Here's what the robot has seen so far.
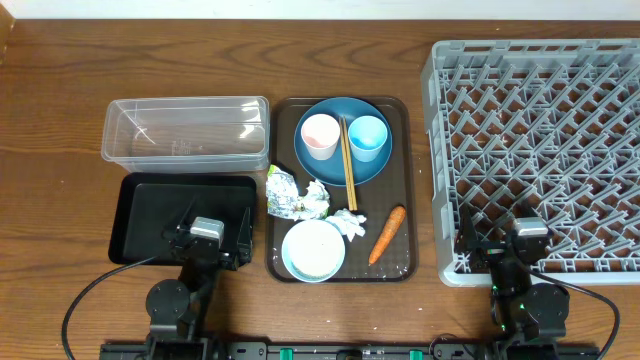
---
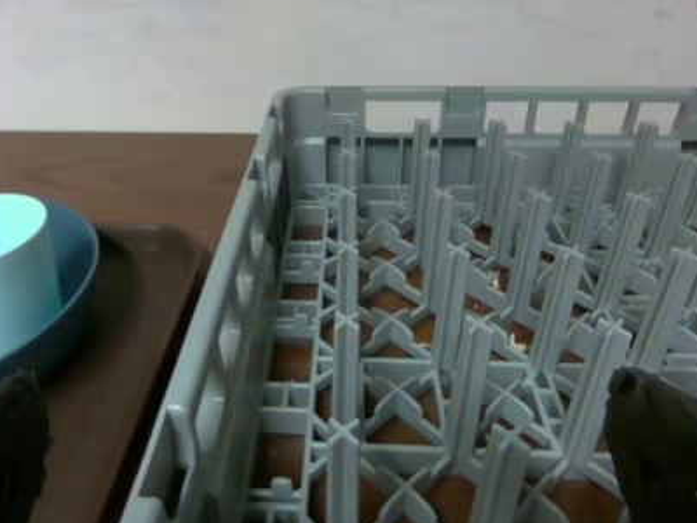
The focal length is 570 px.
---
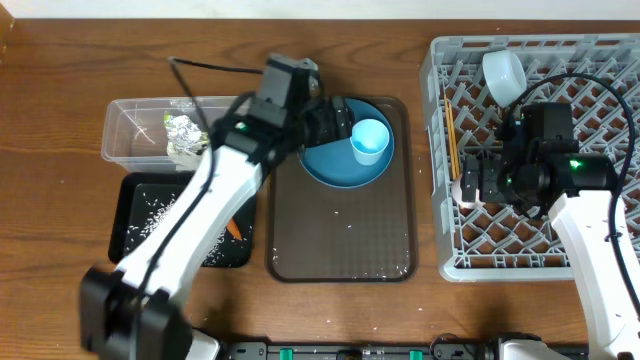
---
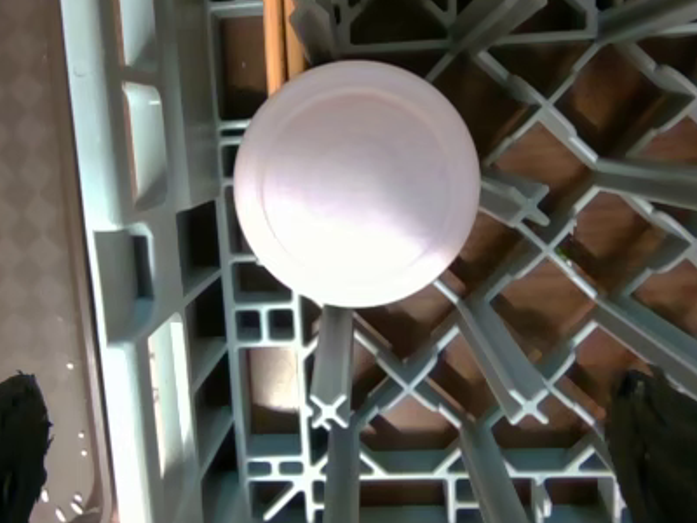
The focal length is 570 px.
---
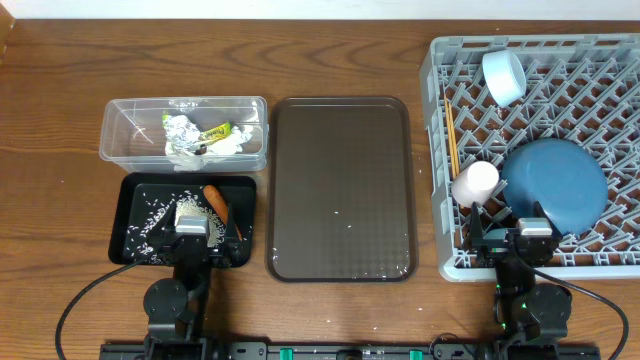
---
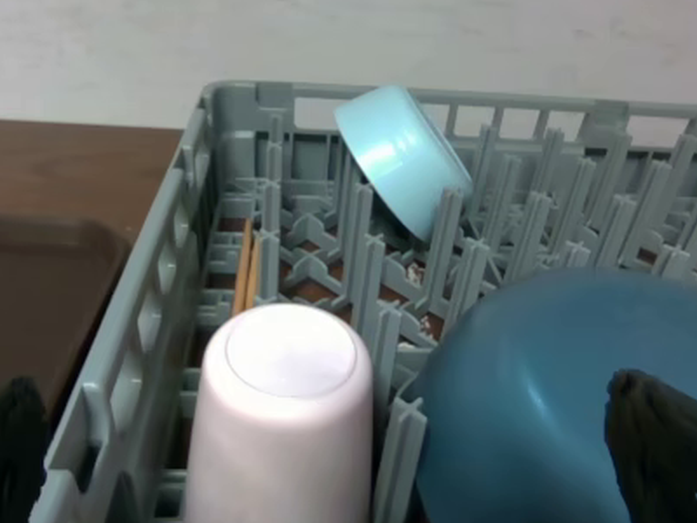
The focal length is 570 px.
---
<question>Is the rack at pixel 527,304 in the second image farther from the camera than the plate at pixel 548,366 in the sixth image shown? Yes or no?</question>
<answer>Yes</answer>
